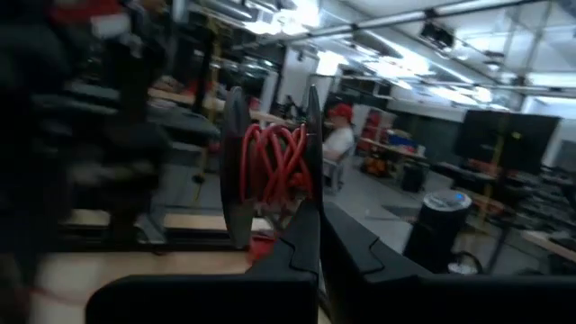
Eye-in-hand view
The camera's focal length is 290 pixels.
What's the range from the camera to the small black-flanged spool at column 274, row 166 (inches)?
approx. 4.8 inches
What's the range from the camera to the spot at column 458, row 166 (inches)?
approx. 97.4 inches
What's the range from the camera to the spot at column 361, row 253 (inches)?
approx. 2.5 inches
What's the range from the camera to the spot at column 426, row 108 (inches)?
approx. 197.6 inches
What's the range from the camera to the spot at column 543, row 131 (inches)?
approx. 74.9 inches
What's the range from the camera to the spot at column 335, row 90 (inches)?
approx. 208.7 inches
